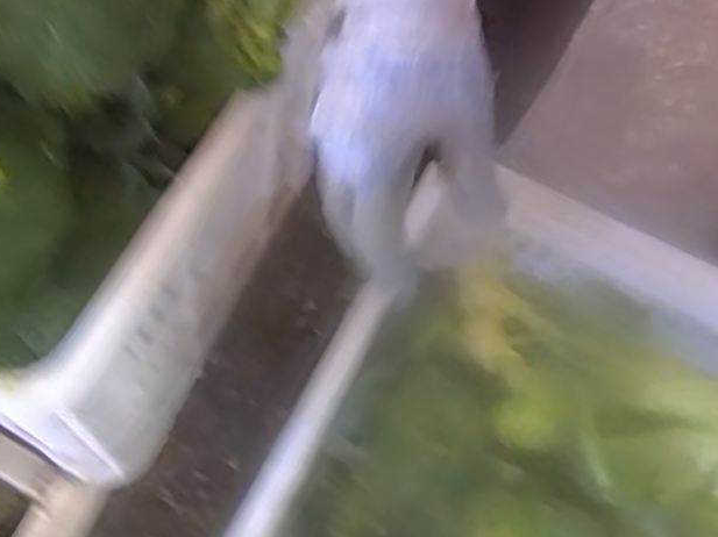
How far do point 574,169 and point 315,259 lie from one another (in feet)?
1.270

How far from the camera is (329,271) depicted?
86.9 centimetres

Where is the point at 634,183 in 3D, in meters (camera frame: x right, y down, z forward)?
(0.328, -0.113, 1.021)

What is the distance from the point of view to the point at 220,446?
31.89 inches

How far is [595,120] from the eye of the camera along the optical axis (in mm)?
1065

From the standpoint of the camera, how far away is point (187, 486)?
2.597 feet

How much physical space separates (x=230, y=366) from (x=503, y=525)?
0.334 metres

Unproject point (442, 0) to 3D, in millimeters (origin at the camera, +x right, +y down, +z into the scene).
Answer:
(35, -114, 325)

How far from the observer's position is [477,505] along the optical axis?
62.8cm

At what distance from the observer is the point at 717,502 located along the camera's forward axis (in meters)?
0.640

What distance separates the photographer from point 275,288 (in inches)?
33.92

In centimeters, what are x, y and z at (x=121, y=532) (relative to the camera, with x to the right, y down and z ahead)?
(-22.8, 24.5, 75.7)

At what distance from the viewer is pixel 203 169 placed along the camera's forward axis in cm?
40.0

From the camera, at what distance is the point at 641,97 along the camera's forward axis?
3.468 feet

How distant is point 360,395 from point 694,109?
0.683 meters
